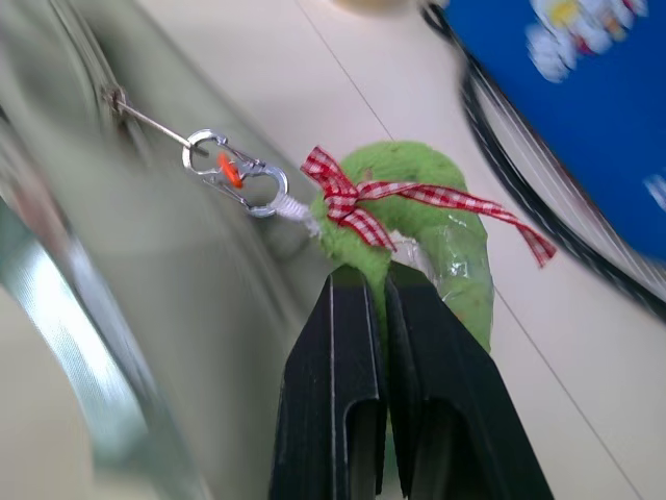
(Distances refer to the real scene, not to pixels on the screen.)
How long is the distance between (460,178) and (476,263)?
2.6cm

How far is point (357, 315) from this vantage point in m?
0.072

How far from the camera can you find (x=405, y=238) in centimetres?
11.0

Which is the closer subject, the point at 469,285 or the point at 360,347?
the point at 360,347

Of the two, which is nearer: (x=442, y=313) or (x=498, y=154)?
(x=442, y=313)

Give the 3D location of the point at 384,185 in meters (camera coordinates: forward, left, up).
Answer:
(0.105, -0.014, 0.016)

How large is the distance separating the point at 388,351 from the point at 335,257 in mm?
31

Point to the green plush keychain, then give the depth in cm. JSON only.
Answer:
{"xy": [438, 245], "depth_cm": 10.9}

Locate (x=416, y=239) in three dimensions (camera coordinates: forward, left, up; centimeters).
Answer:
(11.0, -2.4, 0.3)

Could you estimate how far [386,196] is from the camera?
10.6 cm

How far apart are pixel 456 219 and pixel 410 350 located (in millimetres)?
57

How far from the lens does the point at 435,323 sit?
0.229 feet

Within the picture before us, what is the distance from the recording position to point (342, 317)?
72 millimetres

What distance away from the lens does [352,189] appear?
10.3cm

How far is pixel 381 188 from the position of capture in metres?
0.105

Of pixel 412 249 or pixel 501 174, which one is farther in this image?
pixel 501 174

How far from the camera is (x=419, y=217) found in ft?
0.363
